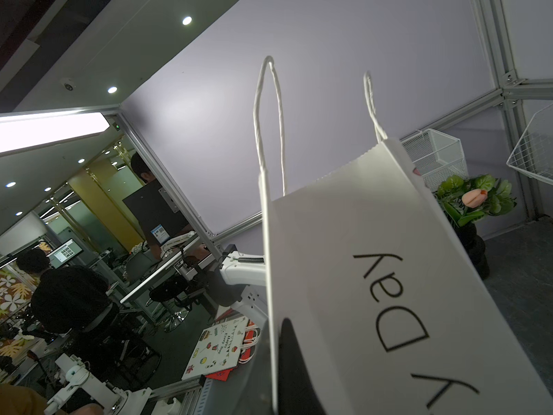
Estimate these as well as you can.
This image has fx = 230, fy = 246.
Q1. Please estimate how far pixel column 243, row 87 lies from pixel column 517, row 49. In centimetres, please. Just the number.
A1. 69.2

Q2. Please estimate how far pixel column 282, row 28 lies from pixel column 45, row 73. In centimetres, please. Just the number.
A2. 271.9

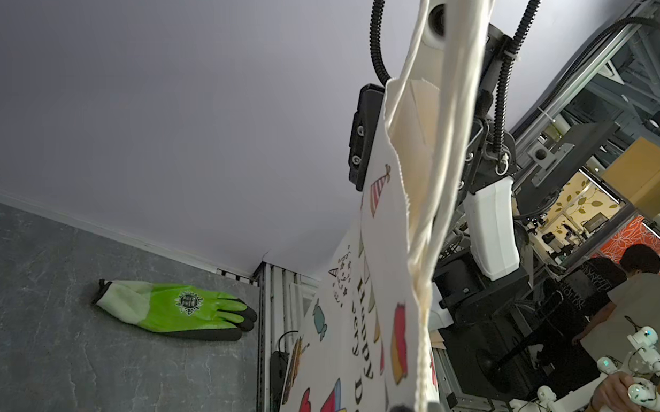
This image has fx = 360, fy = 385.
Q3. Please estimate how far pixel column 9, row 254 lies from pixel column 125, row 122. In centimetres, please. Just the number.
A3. 22.4

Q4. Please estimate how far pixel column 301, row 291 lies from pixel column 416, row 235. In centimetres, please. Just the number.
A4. 78.9

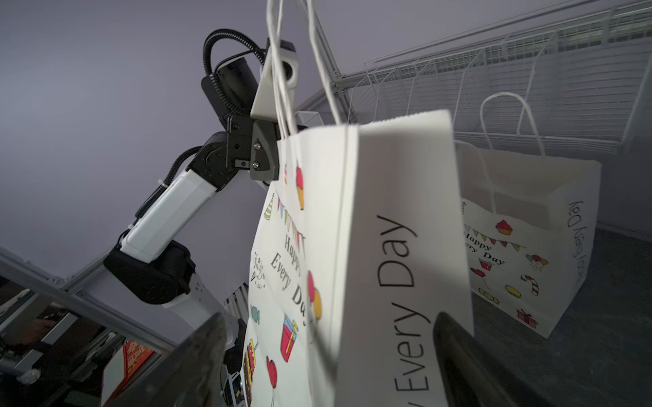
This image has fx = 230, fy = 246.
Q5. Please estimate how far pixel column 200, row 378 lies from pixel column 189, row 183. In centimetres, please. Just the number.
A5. 29.8

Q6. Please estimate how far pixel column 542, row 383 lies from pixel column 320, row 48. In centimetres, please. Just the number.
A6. 96.7

